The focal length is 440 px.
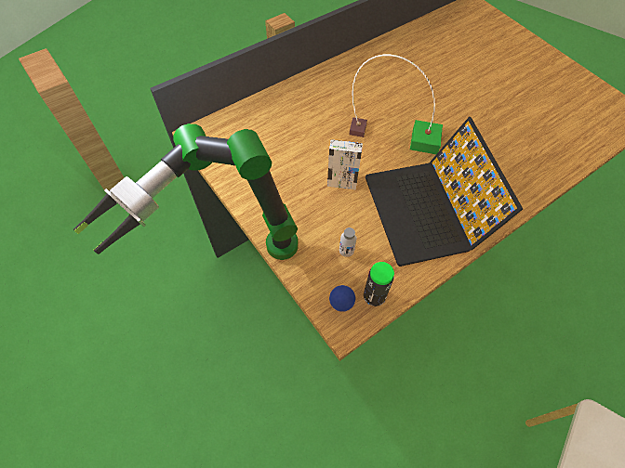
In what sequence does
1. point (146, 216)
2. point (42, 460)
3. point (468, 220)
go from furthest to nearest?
point (42, 460) > point (468, 220) > point (146, 216)

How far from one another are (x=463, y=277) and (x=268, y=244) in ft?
4.413

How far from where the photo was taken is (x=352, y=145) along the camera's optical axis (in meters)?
1.236

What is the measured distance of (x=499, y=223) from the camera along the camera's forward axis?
116.3cm

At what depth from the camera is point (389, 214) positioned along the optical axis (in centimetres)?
131.5

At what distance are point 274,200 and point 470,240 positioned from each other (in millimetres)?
597

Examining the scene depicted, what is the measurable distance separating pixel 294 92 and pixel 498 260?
54.93 inches

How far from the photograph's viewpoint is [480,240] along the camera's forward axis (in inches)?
48.14

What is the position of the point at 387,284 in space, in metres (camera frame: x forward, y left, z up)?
(1.064, -0.182, -0.122)

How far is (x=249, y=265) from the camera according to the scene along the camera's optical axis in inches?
88.63

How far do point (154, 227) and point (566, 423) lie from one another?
2167 millimetres

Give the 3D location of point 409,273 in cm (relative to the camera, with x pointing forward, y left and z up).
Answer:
(123.0, -27.3, -11.0)

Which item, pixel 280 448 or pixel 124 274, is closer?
pixel 280 448

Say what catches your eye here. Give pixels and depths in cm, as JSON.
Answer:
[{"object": "ball", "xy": [342, 298], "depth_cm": 112.0}, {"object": "laptop", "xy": [444, 200], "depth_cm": 134.3}, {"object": "jar", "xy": [378, 283], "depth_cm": 105.6}, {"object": "box", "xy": [343, 163], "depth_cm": 127.5}]

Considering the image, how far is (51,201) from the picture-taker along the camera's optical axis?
244.1 centimetres

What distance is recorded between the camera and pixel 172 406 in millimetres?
1909

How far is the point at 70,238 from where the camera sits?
232.4 cm
